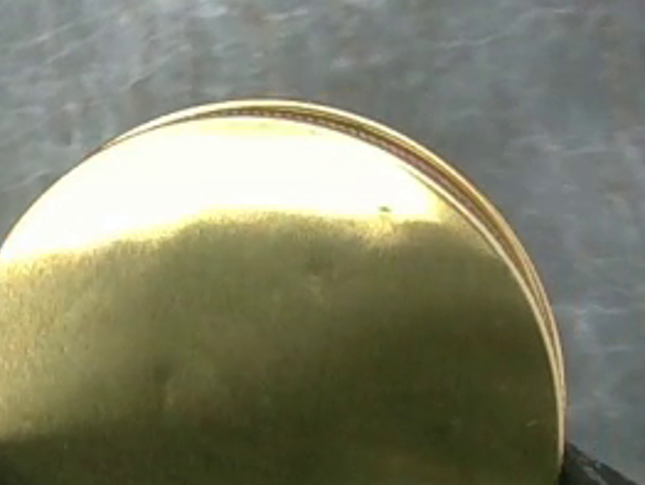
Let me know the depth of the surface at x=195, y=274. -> The surface at x=195, y=274 appears at a camera distance of 4.8 in.
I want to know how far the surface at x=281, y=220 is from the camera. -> From the viewpoint of this photo, the surface at x=281, y=220 is 4.7 in away.
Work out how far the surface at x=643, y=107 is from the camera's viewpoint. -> Looking through the camera, the surface at x=643, y=107 is about 10.4 in away.
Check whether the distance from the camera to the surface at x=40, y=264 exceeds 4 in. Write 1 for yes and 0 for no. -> 1
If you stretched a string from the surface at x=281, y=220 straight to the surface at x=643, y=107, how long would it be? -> In the real scene, the surface at x=281, y=220 and the surface at x=643, y=107 are separated by 6.8 in, point to point.
